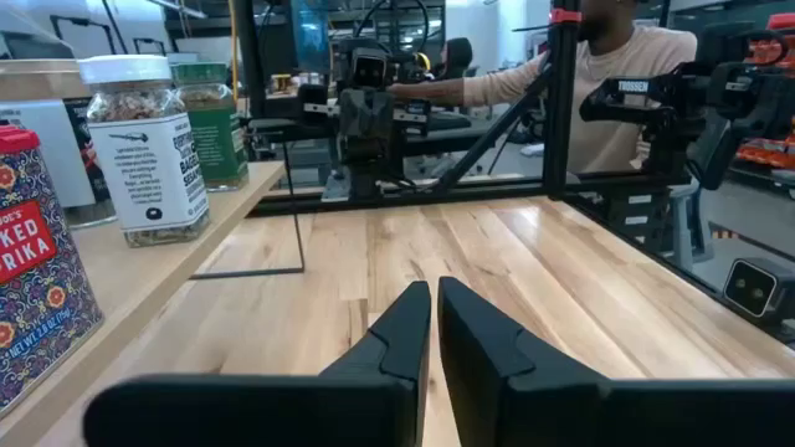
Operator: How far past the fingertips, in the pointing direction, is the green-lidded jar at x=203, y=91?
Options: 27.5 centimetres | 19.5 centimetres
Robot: 27.5 centimetres
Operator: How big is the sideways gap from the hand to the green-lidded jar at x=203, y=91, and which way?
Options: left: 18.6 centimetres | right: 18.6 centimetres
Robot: left: 18.6 centimetres
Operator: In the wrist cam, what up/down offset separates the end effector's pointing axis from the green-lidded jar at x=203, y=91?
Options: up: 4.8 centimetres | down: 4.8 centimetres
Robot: up: 4.8 centimetres
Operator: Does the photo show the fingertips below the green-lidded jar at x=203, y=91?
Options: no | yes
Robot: yes
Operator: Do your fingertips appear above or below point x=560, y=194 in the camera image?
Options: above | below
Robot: below
